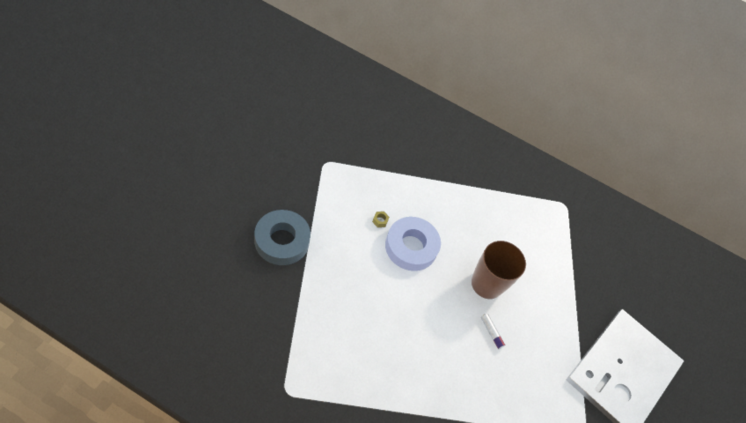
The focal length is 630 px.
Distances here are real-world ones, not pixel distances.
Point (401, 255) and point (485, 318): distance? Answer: Around 13 centimetres.
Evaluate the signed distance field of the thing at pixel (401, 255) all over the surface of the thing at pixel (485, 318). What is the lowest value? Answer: Around 9 centimetres.
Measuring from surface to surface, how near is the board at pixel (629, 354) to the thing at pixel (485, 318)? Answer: Around 8 centimetres.
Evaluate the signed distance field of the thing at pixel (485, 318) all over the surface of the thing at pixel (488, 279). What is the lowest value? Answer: Around 2 centimetres.
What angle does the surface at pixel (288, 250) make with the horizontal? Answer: Around 0 degrees.
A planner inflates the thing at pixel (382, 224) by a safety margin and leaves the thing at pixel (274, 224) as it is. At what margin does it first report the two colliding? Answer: Around 9 centimetres.
